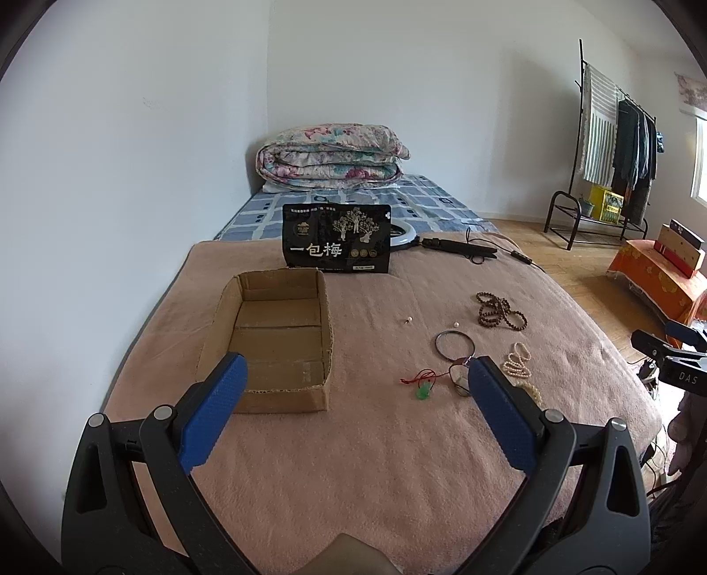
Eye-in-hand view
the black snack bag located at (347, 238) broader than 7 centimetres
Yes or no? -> Yes.
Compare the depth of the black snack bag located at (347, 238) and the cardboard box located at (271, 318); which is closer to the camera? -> The cardboard box, it seems.
